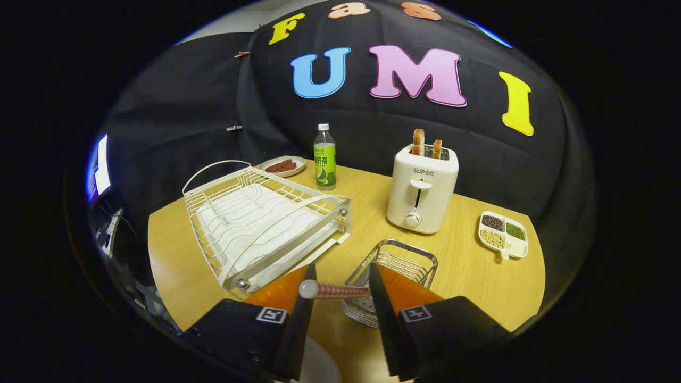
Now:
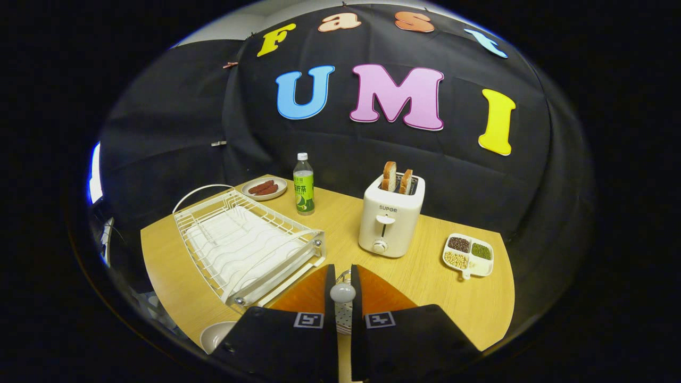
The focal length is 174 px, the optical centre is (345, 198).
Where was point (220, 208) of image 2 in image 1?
[234, 185]
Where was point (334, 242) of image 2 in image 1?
[359, 217]
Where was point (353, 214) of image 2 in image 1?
[379, 189]
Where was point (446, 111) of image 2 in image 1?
[467, 89]
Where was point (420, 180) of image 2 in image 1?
[450, 151]
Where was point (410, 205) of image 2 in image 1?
[447, 168]
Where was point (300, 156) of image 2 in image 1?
[321, 127]
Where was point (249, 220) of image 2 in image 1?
[264, 194]
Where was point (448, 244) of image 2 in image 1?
[482, 222]
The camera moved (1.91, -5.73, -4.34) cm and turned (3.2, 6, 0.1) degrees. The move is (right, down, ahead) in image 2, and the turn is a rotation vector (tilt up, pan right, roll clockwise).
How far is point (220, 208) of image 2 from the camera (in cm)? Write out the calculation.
In image 1: (234, 185)
Lens distortion: too large to triangulate
Estimated depth ≈ 51.8 cm
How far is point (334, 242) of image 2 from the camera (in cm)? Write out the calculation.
In image 1: (359, 217)
Lens distortion: too large to triangulate
Estimated depth ≈ 42.9 cm
